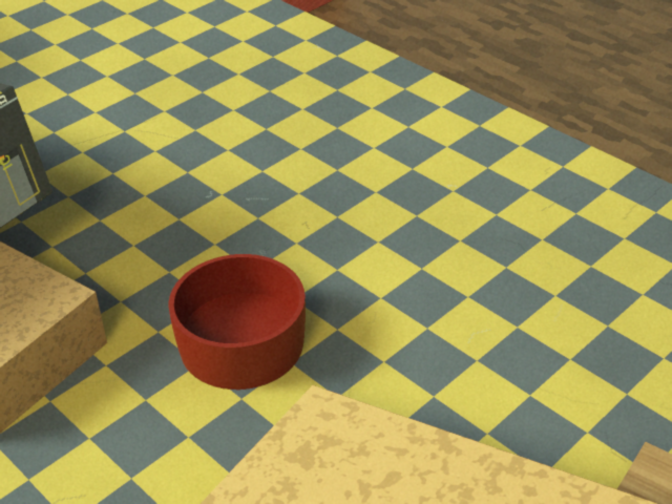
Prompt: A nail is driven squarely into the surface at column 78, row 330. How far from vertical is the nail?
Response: 90 degrees.

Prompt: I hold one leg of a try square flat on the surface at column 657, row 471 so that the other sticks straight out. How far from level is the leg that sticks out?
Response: 90 degrees.

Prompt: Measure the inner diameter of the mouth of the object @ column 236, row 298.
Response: 3.4 centimeters.

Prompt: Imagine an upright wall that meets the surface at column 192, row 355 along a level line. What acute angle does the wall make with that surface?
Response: 3 degrees.

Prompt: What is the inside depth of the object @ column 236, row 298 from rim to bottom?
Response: 1.3 centimeters.

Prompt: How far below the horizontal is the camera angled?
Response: 41 degrees.

